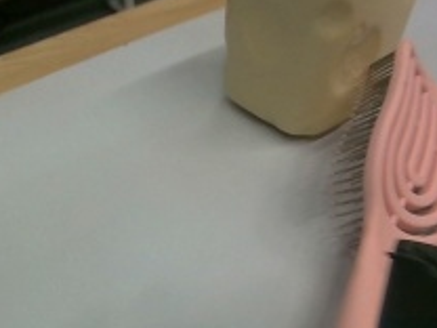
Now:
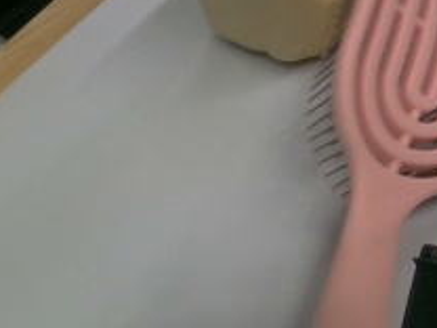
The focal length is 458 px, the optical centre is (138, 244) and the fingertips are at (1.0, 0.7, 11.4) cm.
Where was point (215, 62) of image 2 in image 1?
[222, 120]
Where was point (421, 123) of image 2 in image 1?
[413, 193]
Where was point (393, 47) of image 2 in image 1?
[401, 134]
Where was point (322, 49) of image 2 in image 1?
[319, 131]
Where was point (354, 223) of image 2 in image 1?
[366, 253]
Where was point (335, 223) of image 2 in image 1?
[335, 257]
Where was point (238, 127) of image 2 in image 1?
[244, 173]
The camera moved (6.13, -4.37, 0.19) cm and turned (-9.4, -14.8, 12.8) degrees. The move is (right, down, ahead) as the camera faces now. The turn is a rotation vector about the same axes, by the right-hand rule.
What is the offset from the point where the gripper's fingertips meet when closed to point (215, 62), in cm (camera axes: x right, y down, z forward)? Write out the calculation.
Same point in image 1: (222, 120)
Lens distortion: small
Corrected for the turn = (222, 120) rotated by (9.4, 14.8, -12.8) degrees = (318, -12)
Shift in x = 318 - 215 = 103 px
Pixels from centre = 318 - 138 = 180 px
Depth = (focal length · move right - pixels from centre · move ahead) / shift = (458 · 6.13 - 180 · 0.19) / 103 = (2807.54 - 34.2) / 103 = 2773.34 / 103 = 26.9 cm
Right of the camera = (x - centre x) · depth / focal length = (215 - 138) · 26.9 / 458 = 4.5 cm
Down from the camera = (y - centre y) · depth / focal length = (62 - 244) · 26.9 / 458 = -10.7 cm
Offset = (right, down, depth) - fingertips = (4.5, -10.7, 26.9) - (1.0, 0.7, 11.4) = (3.5, -11.4, 15.5) cm
Would the fingertips close on that exact spot? no
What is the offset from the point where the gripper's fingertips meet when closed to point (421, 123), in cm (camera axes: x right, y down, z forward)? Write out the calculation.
Same point in image 1: (413, 193)
Lens distortion: small
Corrected for the turn = (413, 193) rotated by (9.4, 14.8, -12.8) degrees = (594, 0)
Shift in x = 594 - 421 = 173 px
Pixels from centre = 594 - 138 = 456 px
Depth = (focal length · move right - pixels from centre · move ahead) / shift = (458 · 6.13 - 456 · 0.19) / 173 = (2807.54 - 86.64) / 173 = 2720.9 / 173 = 15.7 cm
Right of the camera = (x - centre x) · depth / focal length = (421 - 138) · 15.7 / 458 = 9.7 cm
Down from the camera = (y - centre y) · depth / focal length = (123 - 244) · 15.7 / 458 = -4.1 cm
Offset = (right, down, depth) - fingertips = (9.7, -4.1, 15.7) - (1.0, 0.7, 11.4) = (8.7, -4.8, 4.3) cm
Would the fingertips close on that exact spot? no
